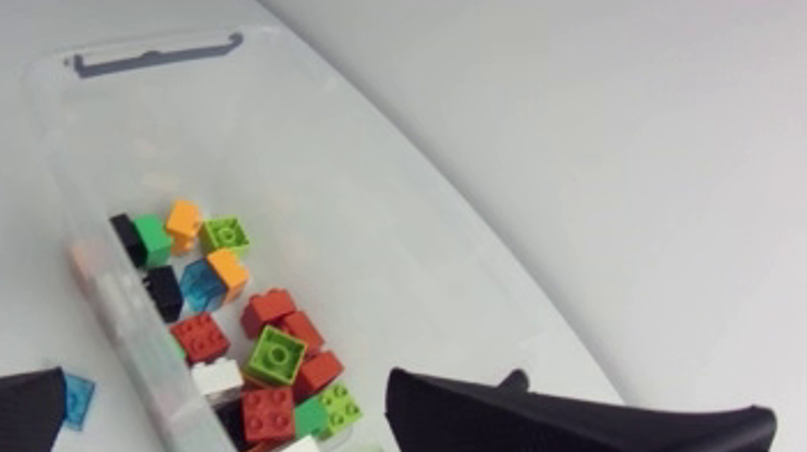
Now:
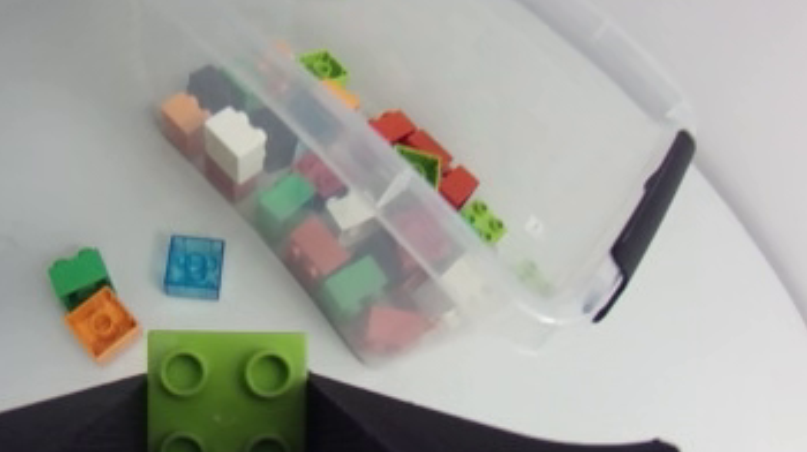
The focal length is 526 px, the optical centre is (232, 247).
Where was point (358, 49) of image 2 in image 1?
[266, 222]
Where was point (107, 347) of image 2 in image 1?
out of view
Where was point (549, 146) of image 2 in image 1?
[410, 352]
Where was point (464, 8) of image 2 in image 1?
[357, 212]
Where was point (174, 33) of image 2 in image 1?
[83, 195]
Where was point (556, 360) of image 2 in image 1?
out of view
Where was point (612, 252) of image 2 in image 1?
out of view
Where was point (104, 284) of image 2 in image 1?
out of view
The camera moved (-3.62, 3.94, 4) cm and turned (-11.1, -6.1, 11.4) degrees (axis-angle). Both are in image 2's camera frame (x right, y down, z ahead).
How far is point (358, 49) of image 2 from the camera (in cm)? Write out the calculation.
Same point in image 1: (266, 222)
Lens distortion: too large to triangulate
Depth by eye ≈ 34.9 cm
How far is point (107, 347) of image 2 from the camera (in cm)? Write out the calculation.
Same point in image 1: out of view, so can't triangulate
Depth by eye ≈ 28.7 cm
